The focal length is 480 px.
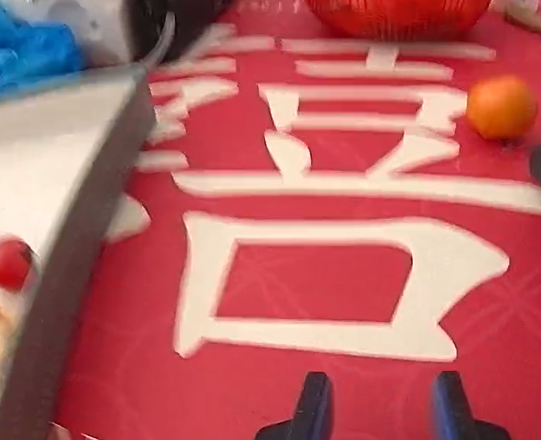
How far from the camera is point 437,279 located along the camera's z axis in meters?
0.16

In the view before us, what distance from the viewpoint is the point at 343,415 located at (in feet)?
0.44

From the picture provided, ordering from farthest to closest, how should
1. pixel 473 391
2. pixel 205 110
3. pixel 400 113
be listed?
pixel 205 110, pixel 400 113, pixel 473 391

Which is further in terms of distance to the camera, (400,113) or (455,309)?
(400,113)

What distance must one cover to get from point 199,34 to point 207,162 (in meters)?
0.18

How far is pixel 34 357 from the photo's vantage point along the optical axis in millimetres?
140

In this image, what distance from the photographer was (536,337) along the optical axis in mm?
140

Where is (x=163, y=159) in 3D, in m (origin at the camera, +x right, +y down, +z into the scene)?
(-0.057, -0.032, 0.245)

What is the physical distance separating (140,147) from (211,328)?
0.407ft

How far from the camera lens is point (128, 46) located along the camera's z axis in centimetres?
33.1

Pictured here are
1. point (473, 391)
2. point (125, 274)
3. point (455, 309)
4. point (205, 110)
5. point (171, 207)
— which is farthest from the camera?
point (205, 110)

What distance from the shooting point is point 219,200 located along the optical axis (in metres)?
0.21

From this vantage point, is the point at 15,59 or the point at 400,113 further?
the point at 15,59

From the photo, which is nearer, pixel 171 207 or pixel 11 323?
pixel 11 323

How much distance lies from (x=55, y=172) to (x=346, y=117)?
16.3 cm

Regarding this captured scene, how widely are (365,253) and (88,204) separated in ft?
0.38

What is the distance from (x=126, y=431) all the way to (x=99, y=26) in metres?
0.28

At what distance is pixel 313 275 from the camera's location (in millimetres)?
175

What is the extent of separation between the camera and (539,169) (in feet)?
0.59

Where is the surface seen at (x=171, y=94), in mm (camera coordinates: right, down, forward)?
(-67, -81, 300)

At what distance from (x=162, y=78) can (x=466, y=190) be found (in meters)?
0.22

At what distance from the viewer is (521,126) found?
8.02 inches

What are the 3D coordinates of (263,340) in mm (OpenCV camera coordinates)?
(-3, 40, 158)
